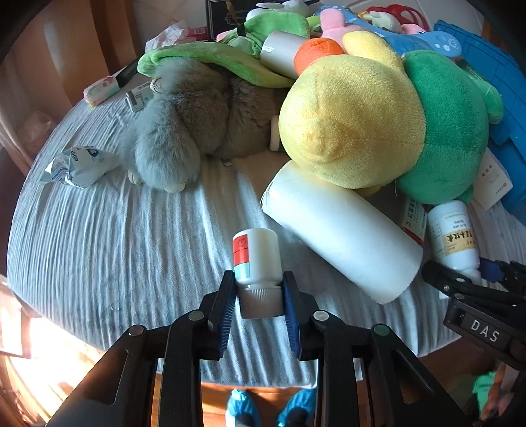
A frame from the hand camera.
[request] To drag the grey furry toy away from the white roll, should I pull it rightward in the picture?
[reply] No
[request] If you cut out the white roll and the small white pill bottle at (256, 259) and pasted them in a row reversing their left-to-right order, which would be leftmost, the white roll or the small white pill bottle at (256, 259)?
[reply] The white roll
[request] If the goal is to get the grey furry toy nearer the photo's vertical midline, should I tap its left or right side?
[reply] Left
